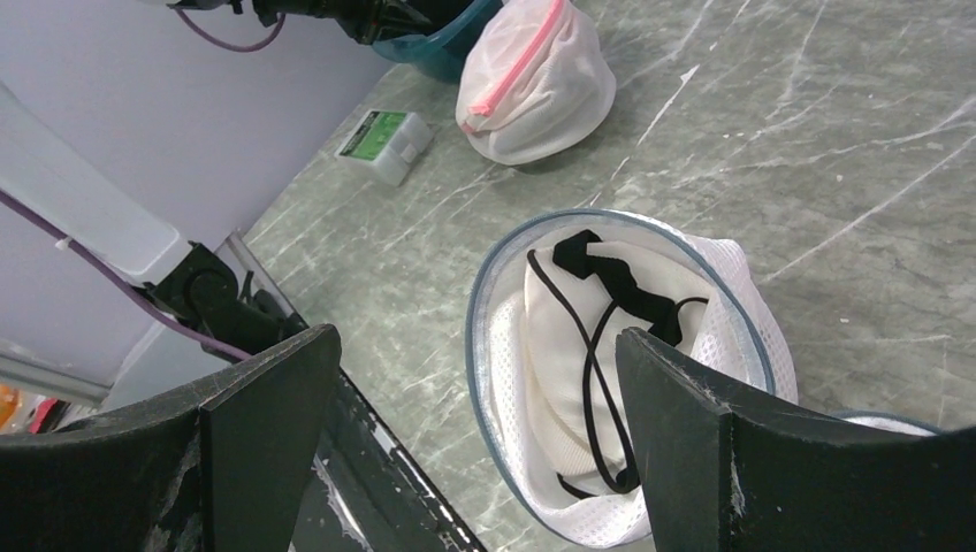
Relative to my fingertips, how far to the side is the bag at (536, 92)? I need it in centimeters. Leave out the unit. Count left as positive. -> -3.8
Would the hand remain short of the bag at (536, 92) following a 20 cm forward move along its axis? Answer yes or no. -> Yes.
